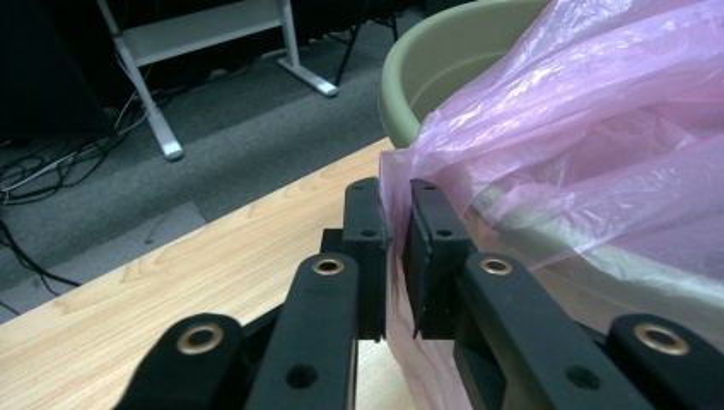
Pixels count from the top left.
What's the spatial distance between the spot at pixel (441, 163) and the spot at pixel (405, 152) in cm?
1.1 centimeters

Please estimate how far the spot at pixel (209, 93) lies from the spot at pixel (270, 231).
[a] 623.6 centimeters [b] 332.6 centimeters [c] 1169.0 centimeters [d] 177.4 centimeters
[d]

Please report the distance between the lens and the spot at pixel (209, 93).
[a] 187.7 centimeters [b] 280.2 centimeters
[a]

